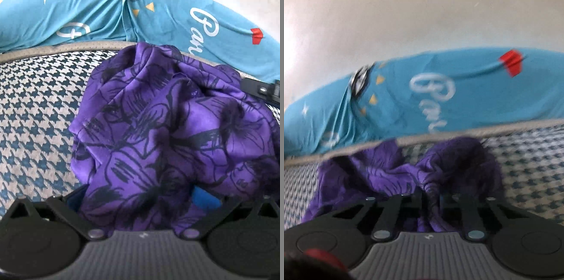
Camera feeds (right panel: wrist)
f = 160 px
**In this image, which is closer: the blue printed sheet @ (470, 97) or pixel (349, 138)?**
That would be the blue printed sheet @ (470, 97).

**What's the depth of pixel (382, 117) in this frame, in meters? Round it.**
Somewhere near 0.34 meters.

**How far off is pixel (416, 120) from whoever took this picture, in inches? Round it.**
It's about 13 inches away.

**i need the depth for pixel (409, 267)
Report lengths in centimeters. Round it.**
Roughly 4 centimeters.

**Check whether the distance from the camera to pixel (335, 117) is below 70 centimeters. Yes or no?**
yes

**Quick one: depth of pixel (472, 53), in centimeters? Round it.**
I'd say 29 centimeters.

